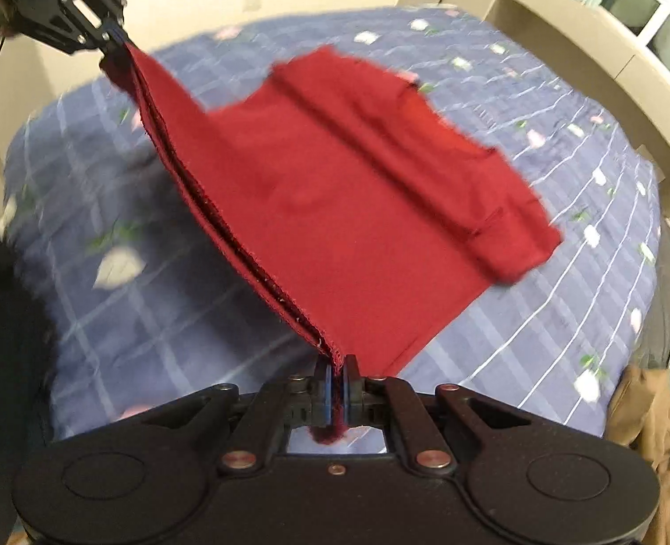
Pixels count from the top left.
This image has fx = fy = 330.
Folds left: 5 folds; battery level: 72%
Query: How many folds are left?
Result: 5 folds
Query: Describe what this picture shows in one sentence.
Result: A black gripper holds the edge of a red shirt, with another gripper lifting a different part of it, above a blue checked cover with a floral print.
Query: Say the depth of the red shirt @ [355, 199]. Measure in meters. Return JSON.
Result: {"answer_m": 0.371}
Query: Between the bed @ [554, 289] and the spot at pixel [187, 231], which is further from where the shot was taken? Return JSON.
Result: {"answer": "bed @ [554, 289]"}
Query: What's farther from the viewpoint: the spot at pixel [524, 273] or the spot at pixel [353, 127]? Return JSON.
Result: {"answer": "spot at pixel [353, 127]"}
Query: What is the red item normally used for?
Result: Wearing as clothing.
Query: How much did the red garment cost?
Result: Can't tell from the photo.
